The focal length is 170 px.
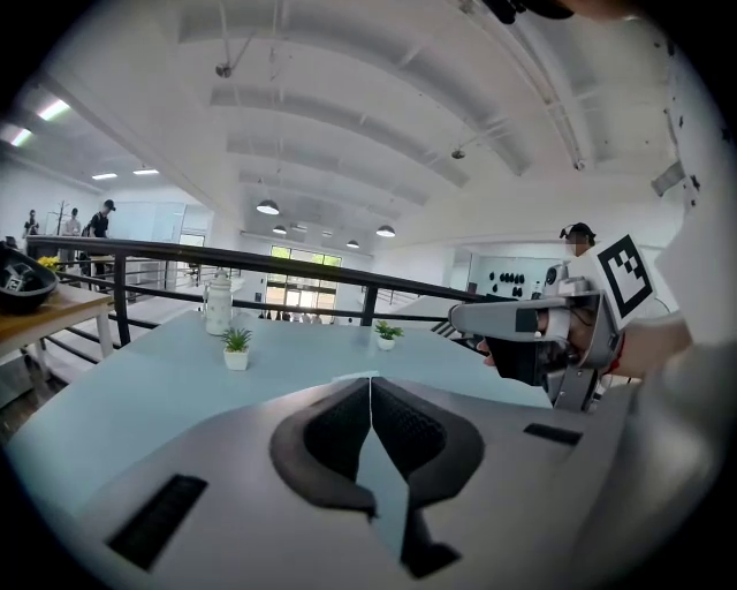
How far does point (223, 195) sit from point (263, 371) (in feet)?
17.358

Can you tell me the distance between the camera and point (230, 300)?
1.493 feet

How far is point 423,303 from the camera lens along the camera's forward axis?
2.988 metres

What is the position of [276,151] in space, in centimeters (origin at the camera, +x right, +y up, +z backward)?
(-211.8, 332.5, -304.5)

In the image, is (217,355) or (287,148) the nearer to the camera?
(217,355)

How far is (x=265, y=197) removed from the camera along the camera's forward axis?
4589 millimetres

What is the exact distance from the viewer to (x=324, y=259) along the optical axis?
20.238ft

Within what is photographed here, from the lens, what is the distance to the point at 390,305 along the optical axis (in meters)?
6.052

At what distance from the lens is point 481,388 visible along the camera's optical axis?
1.314 feet

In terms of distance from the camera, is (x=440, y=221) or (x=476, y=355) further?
(x=440, y=221)

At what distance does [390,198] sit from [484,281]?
392.3 centimetres

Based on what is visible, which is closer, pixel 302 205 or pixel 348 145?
pixel 348 145

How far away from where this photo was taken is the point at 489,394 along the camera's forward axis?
37.2 centimetres

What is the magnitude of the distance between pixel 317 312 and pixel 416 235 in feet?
16.402

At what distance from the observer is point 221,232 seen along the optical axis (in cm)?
372.6

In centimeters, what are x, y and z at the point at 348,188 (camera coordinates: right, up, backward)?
(-58.7, 302.9, -442.9)

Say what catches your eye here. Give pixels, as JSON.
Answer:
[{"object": "white ribbed ceiling", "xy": [380, 104]}]

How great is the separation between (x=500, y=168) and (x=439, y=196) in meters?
1.923
